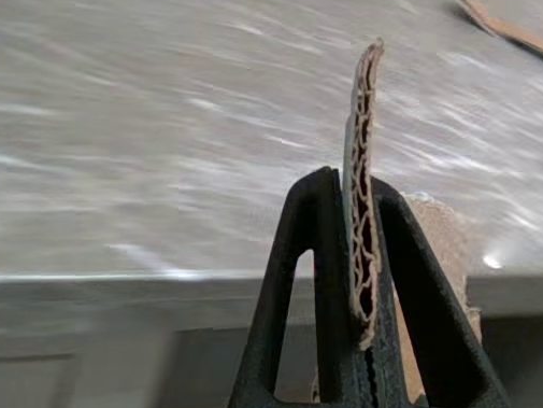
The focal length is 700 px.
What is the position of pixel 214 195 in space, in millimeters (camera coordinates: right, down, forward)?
(-30, -4, 366)

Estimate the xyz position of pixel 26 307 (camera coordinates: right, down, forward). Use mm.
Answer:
(-100, 42, 285)

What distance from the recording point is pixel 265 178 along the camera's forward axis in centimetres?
39.0

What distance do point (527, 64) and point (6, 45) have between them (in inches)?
17.10

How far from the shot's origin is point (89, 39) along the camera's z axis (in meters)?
0.45

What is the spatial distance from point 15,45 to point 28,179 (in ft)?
0.40

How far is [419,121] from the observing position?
0.49 m

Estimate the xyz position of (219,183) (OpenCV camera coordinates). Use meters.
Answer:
(-0.027, -0.011, 0.375)

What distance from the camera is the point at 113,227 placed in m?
0.33

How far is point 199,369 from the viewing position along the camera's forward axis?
65.3 cm

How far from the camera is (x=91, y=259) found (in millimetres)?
308

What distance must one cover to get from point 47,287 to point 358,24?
1.242 ft

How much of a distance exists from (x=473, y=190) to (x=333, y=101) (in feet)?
0.36

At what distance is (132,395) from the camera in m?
0.42

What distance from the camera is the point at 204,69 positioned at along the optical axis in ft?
1.51

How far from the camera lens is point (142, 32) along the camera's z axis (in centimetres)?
47.6

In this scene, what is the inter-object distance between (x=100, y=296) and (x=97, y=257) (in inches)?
0.81

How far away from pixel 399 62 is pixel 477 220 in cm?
17.8
